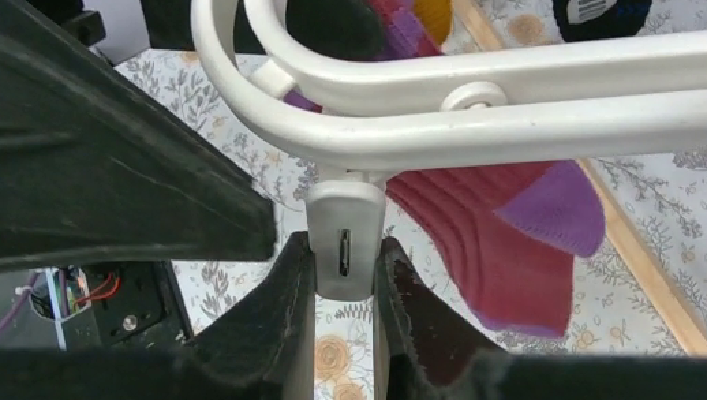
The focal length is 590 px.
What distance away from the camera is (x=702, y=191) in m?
0.540

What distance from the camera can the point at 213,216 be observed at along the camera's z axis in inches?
3.83

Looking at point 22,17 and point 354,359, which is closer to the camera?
point 22,17

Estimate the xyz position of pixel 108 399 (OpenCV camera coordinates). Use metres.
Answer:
(-0.013, 0.011, 0.033)

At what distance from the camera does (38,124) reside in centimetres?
9.0

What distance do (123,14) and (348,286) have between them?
0.742 m

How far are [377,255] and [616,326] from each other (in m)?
0.455

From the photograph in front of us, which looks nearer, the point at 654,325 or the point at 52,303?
the point at 654,325

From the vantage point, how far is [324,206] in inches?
4.59

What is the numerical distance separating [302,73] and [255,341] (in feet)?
0.153

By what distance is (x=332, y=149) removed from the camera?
102 millimetres

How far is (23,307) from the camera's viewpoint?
639 millimetres

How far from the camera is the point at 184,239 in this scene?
10.1 centimetres

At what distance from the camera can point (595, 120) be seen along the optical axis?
93 millimetres

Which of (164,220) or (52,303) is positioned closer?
(164,220)

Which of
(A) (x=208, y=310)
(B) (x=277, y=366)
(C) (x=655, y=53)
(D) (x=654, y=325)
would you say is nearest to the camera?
(B) (x=277, y=366)

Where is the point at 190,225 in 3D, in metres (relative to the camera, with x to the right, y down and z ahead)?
(-0.027, 0.004, 0.099)

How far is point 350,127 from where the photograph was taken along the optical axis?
0.101 m

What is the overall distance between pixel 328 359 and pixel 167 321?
17.4 cm

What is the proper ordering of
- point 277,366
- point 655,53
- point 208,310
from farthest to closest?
1. point 208,310
2. point 655,53
3. point 277,366

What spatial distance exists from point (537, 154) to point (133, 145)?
0.217 feet

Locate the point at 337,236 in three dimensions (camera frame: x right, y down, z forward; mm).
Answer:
(-3, 8, 123)

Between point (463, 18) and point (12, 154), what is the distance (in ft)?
2.073
